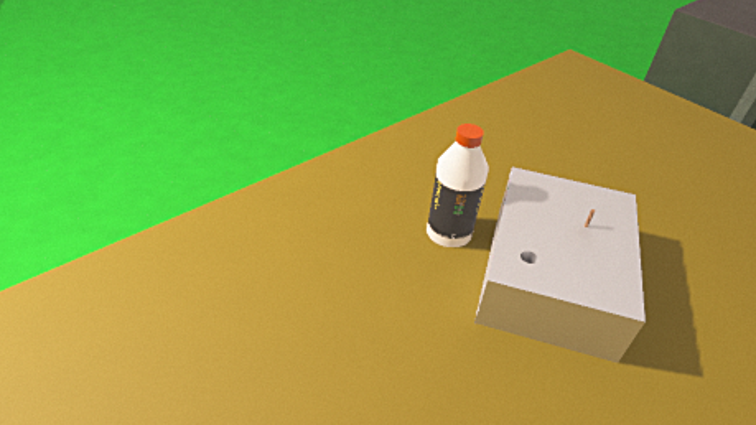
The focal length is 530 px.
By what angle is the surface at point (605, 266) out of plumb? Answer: 90°
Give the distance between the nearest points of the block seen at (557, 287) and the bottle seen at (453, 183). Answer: 1.1 inches
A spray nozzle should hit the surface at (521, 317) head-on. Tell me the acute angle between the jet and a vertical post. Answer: 90°
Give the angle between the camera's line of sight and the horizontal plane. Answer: 41°
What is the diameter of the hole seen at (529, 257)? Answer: 0.8 inches
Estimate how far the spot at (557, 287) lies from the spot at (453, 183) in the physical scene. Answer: 6.5 inches
